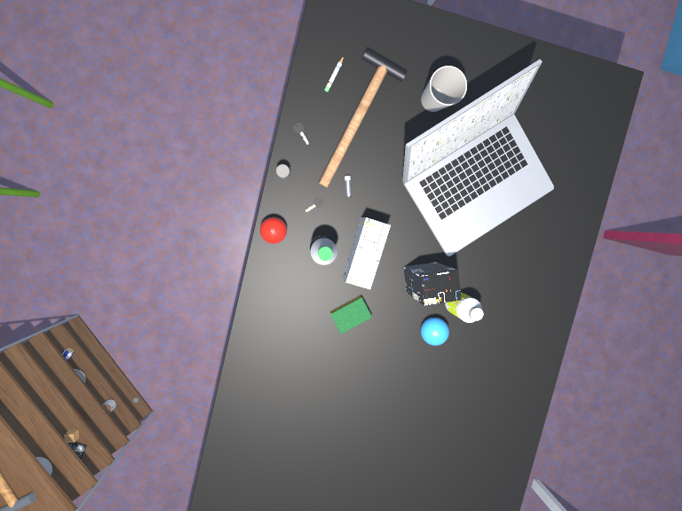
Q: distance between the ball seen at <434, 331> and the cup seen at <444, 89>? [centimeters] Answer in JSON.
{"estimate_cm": 59.2}
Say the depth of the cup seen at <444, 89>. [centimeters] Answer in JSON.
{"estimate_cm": 105.1}
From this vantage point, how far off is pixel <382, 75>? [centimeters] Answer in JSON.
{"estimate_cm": 103.3}
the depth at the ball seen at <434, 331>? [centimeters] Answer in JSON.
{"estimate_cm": 105.8}
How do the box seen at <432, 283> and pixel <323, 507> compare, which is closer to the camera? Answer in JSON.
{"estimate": "box seen at <432, 283>"}
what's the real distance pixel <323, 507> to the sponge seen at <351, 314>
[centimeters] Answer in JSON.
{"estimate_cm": 52.8}
